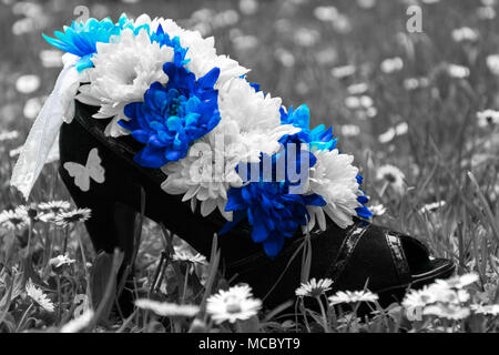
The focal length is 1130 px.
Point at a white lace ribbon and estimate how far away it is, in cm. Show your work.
Location: (47, 129)
Opposite edges: (20, 191), (78, 57)
Span in the image = sqrt((78 - 20)^2 + (191 - 57)^2) = 146 px
True span ≈ 8.5 cm
Depth = focal length * true span / span in the image = 1130 * 8.5 / 146 = 65.8 cm
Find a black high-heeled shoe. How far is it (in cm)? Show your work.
Location: (236, 245)
Opposite edges: (60, 172), (446, 275)
Span in the image = sqrt((446 - 60)^2 + (275 - 172)^2) = 400 px
True span ≈ 22.2 cm
Depth = focal length * true span / span in the image = 1130 * 22.2 / 400 = 62.7 cm
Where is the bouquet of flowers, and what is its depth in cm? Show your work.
Location: (202, 128)
Opposite edges: (46, 38), (368, 217)
Span in the image = sqrt((368 - 46)^2 + (217 - 38)^2) = 368 px
True span ≈ 20.4 cm
Depth = focal length * true span / span in the image = 1130 * 20.4 / 368 = 62.6 cm
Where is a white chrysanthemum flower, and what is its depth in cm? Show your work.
Location: (197, 50)
Opposite edges: (142, 14), (238, 77)
Span in the image = sqrt((238 - 142)^2 + (77 - 14)^2) = 115 px
True span ≈ 6.6 cm
Depth = focal length * true span / span in the image = 1130 * 6.6 / 115 = 64.9 cm
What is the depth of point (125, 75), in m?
0.63
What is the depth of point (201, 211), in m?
0.62
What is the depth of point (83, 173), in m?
0.64
